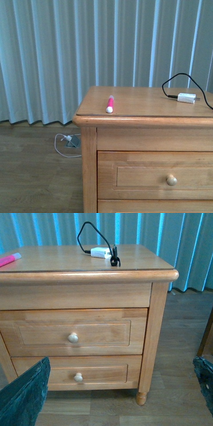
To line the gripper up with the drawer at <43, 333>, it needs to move 6.6 in left.
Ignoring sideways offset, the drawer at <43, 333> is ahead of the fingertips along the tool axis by 11.7 in.
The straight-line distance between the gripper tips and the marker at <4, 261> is 17.4 in.
